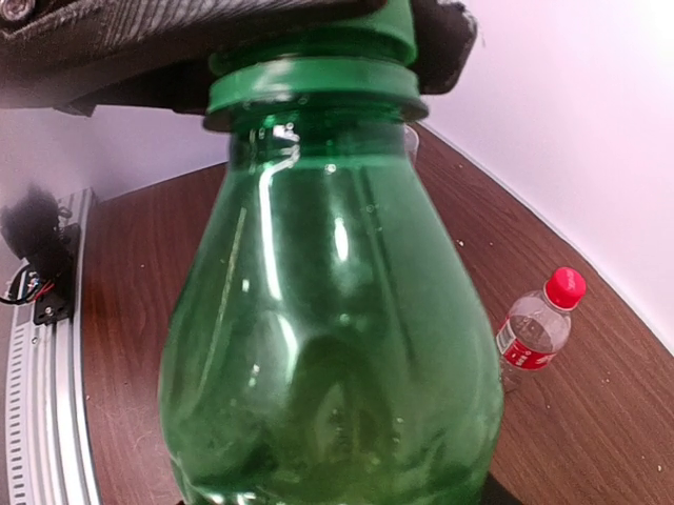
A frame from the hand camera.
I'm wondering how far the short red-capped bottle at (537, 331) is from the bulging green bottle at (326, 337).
27.3 centimeters
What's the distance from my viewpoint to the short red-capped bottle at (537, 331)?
26.0 centimeters
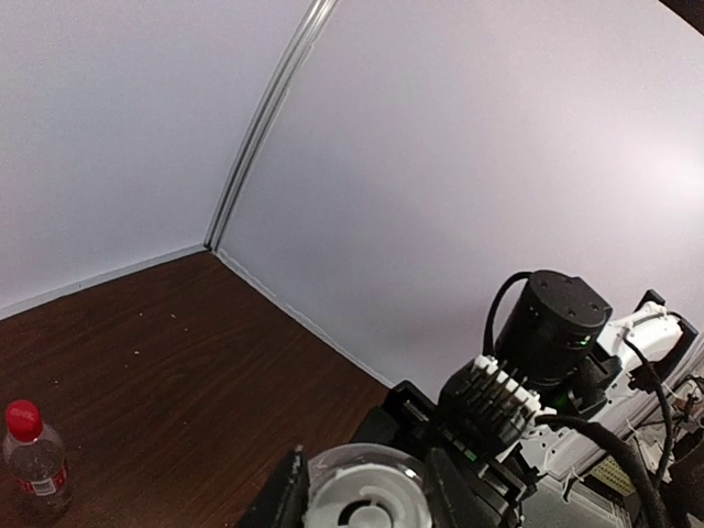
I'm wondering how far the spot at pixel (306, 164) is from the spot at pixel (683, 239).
76.5 centimeters
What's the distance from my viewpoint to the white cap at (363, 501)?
7.8 centimeters
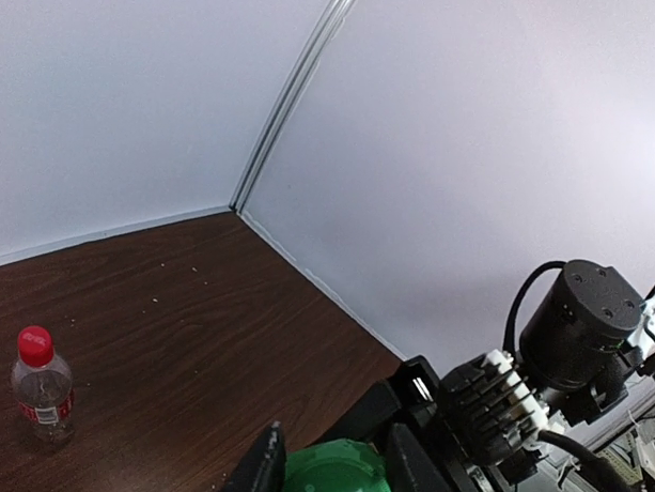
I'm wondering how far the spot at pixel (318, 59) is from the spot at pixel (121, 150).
45.8 centimeters
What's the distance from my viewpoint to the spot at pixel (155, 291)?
52.1 centimeters
